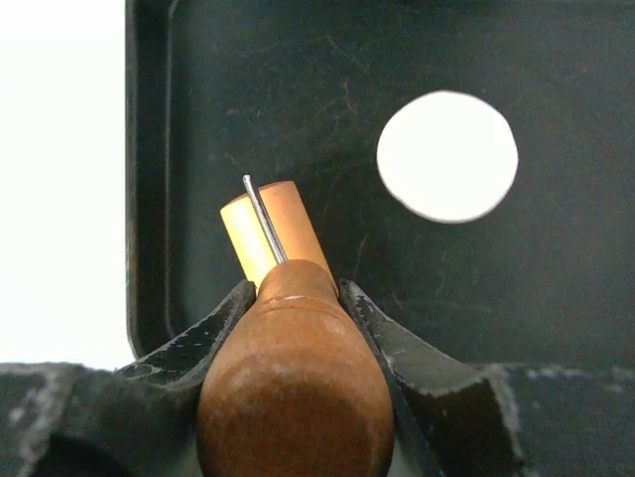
proximity winner the point at 131,408 vs the point at 113,332	the point at 131,408
the point at 363,187 z distance from camera	244 mm
real distance the point at 66,134 to the point at 131,408	251 mm
measured depth of the point at 32,350	247 mm
viewer distance to the point at 251,84	235 mm
the point at 605,137 z distance from camera	247 mm
Euclidean the point at 113,332–the point at 363,187	170 mm
